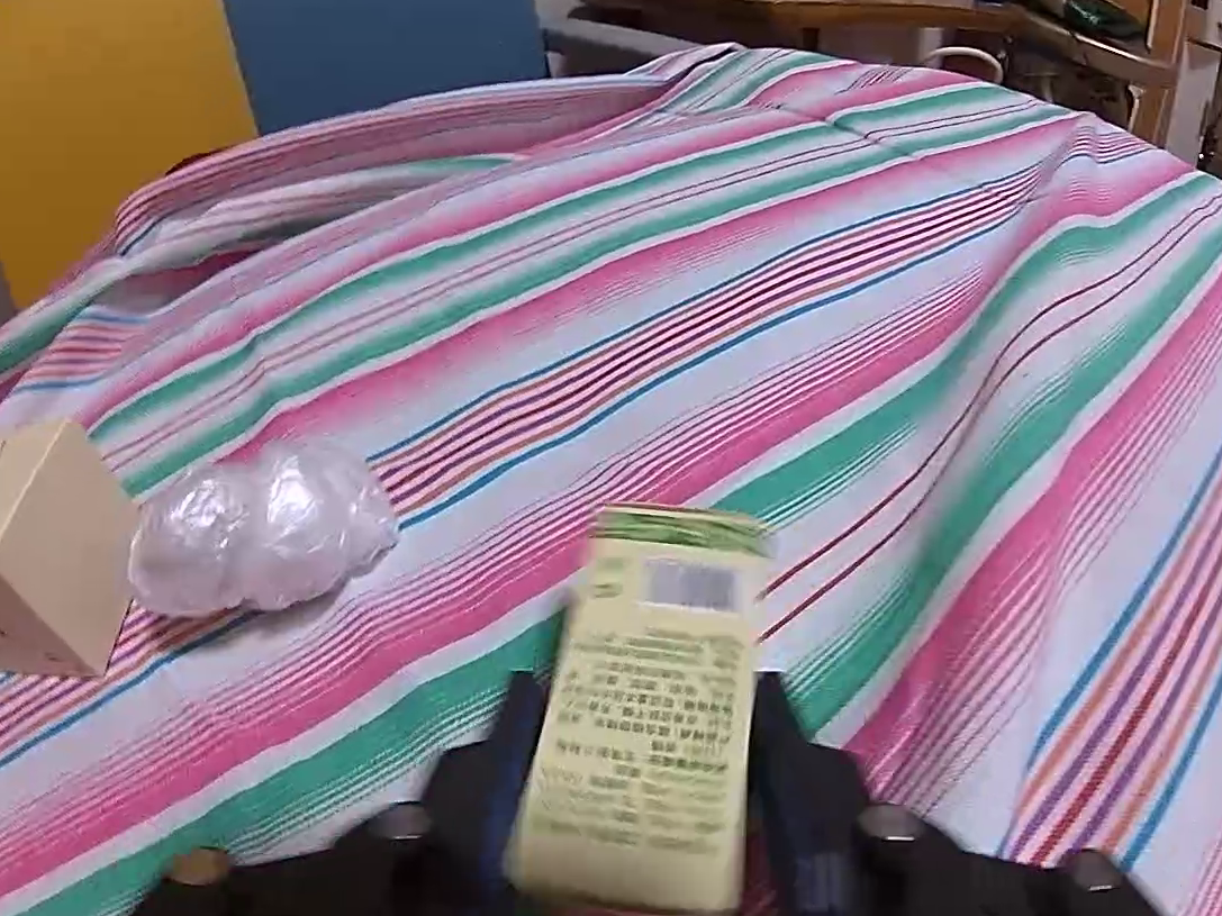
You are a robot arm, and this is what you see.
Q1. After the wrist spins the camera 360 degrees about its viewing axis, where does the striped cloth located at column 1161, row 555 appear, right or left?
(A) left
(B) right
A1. (B) right

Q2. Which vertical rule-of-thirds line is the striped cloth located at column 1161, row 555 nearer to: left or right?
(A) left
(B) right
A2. (B) right

